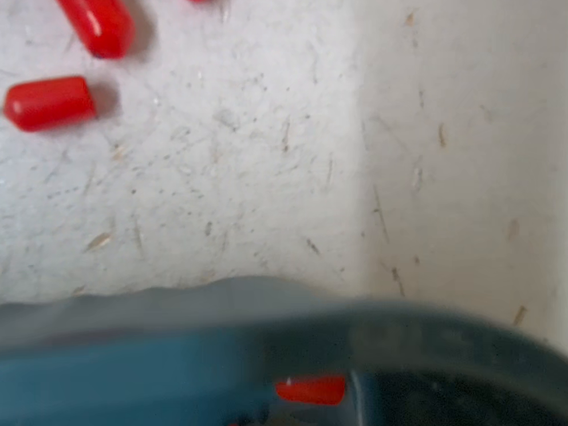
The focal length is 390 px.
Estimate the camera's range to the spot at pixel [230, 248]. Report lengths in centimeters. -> ~9.9 centimeters
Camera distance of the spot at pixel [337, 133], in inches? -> ~4.2 inches
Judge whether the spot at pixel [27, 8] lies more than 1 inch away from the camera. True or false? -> true
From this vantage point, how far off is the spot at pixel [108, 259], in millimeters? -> ~89 millimeters
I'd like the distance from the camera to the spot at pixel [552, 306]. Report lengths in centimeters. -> ~13.8 centimeters
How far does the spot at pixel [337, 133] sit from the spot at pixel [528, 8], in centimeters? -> ~6.5 centimeters
